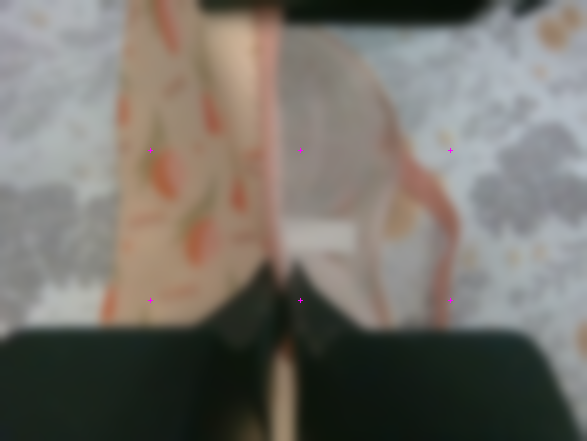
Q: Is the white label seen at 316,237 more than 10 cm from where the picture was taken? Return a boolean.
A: true
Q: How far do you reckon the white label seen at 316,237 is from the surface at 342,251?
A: 2.1 cm
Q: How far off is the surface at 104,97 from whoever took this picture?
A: 24.0 cm
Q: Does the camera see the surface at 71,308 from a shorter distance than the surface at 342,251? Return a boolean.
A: true
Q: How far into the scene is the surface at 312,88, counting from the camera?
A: 27.0 cm
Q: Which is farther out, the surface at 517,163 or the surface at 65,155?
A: the surface at 517,163
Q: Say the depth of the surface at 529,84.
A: 34.5 cm
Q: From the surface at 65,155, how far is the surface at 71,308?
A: 9.6 cm
